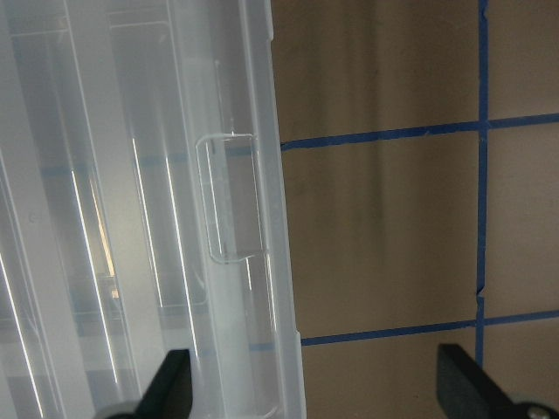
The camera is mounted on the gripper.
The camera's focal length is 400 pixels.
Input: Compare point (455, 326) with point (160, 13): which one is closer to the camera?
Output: Point (455, 326) and point (160, 13) differ in depth, and the closer of them is point (160, 13).
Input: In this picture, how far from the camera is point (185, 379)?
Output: The distance between the lens and point (185, 379) is 0.137 m.
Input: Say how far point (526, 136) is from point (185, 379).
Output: The distance of point (526, 136) from point (185, 379) is about 0.454 m.
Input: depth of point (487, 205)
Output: Measured from the camera, point (487, 205) is 0.464 m away.
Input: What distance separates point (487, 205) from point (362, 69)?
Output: The direct distance between point (487, 205) and point (362, 69) works out to 0.213 m.
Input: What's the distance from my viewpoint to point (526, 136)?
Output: Looking through the camera, point (526, 136) is about 0.447 m away.
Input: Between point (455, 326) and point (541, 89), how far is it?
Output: Going straight from point (541, 89) to point (455, 326) covers 0.290 m.
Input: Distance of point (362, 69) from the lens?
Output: The camera is separated from point (362, 69) by 0.425 m.
